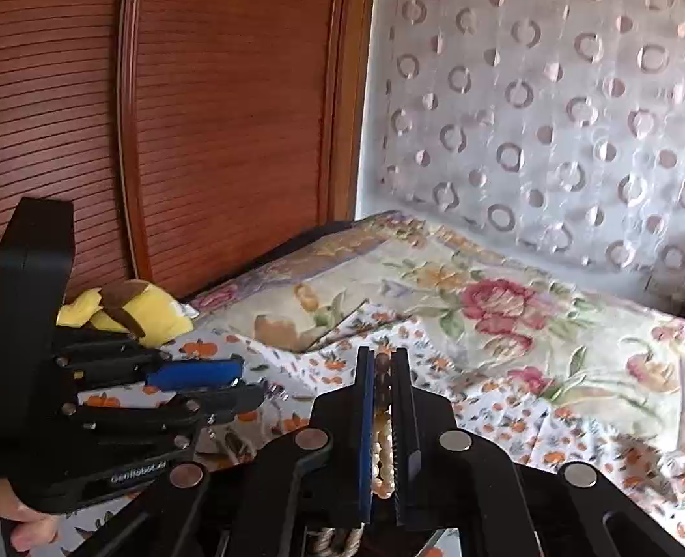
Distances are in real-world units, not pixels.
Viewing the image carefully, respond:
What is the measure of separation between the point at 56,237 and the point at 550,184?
2.030 metres

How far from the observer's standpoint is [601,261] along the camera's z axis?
1.706 metres

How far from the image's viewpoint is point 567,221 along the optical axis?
1.758 metres

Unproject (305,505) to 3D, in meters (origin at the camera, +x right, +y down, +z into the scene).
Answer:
(-0.008, 0.044, 0.069)

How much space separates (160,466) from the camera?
0.468 ft

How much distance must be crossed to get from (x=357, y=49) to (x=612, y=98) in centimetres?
137.4

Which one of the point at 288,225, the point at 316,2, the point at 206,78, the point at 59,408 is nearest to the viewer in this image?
the point at 59,408

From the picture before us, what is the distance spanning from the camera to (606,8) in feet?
4.006

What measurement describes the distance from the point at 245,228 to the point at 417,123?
135.1cm

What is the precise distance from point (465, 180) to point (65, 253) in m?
2.128

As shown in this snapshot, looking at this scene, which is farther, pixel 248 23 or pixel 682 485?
pixel 248 23

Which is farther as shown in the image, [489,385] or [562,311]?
[562,311]

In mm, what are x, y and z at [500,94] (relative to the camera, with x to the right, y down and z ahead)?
(769, -912, 1732)

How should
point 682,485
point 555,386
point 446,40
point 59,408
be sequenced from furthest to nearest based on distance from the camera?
point 446,40, point 555,386, point 682,485, point 59,408

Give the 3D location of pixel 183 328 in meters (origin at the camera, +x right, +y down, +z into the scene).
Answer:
(-0.279, 0.089, 0.661)

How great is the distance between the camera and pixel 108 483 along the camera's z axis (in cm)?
12.2

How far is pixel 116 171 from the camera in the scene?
807 millimetres

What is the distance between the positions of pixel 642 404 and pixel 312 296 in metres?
0.837

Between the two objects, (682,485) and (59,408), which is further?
(682,485)

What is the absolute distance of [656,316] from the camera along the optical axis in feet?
3.161

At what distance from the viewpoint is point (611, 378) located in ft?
2.532

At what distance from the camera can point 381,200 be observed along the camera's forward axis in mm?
2402

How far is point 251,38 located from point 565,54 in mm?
1447
